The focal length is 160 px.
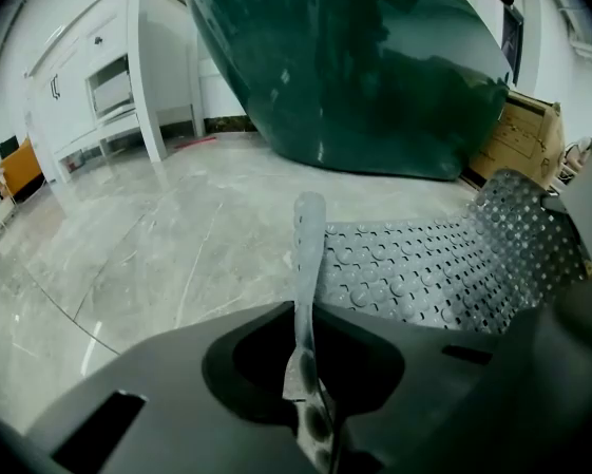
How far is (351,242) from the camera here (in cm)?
22.0

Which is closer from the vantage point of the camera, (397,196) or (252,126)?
(397,196)

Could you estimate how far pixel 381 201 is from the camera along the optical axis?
12.49 inches

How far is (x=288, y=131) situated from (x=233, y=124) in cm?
61.6

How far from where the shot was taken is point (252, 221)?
0.247 m

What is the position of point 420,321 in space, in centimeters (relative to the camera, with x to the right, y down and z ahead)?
(14.3, 10.0, 14.7)

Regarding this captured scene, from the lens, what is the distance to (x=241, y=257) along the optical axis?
198mm

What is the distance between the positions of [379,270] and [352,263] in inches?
1.32

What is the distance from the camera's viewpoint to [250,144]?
57.1 centimetres

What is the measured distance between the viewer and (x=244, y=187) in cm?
32.2

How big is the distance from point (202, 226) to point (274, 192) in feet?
0.499

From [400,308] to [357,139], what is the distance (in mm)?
354

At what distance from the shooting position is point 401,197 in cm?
33.7

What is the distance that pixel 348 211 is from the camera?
0.919ft

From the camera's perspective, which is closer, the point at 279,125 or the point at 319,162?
the point at 279,125

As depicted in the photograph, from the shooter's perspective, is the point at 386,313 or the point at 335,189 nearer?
the point at 386,313

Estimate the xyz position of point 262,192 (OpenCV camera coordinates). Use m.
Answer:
(-0.068, -0.089, 0.310)

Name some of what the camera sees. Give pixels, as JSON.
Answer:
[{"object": "dark green bathtub", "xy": [351, 61]}]
